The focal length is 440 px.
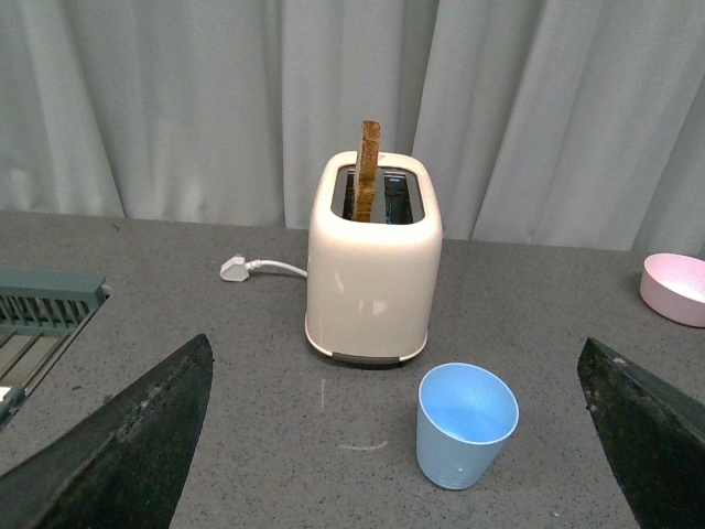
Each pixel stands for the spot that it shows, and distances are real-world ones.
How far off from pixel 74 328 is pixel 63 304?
0.115 ft

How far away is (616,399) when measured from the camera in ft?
0.283

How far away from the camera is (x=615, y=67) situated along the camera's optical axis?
57.0cm

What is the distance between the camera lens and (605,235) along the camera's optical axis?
71.0 centimetres

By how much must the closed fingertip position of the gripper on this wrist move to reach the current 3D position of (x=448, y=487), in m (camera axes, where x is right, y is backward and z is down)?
(0.071, -0.258, 0.157)

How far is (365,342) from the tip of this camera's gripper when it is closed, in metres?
0.351

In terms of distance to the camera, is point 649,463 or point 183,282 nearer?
point 649,463

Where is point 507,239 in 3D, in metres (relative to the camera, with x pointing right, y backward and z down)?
(0.254, -0.718, -0.051)

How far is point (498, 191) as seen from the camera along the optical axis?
0.662m

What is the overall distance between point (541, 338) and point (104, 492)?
0.541 m

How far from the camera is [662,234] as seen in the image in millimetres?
709

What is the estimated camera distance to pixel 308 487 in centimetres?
36.2

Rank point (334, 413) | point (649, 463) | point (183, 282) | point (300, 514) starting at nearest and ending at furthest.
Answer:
point (649, 463) < point (300, 514) < point (334, 413) < point (183, 282)

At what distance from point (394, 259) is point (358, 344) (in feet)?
0.343

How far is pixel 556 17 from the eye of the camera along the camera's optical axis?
20.73 inches

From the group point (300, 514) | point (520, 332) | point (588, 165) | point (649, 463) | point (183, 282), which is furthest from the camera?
point (588, 165)

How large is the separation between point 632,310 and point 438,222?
35.3 centimetres

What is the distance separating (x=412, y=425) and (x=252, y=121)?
0.475 metres

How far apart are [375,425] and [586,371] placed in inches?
13.53

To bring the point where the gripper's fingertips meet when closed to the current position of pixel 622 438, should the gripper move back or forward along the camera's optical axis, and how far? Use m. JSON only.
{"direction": "back", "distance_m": 0.017}

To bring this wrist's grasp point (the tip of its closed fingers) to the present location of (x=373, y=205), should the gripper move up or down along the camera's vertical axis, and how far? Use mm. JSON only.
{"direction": "up", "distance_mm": 87}

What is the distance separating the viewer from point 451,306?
57.5 cm

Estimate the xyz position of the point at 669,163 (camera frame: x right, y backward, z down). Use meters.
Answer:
(0.476, -0.652, -0.161)

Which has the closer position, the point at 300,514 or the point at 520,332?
the point at 300,514

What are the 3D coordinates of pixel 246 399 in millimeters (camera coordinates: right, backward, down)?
(-104, -433, 127)

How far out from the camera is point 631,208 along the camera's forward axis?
682 mm

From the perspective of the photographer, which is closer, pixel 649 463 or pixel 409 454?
pixel 649 463
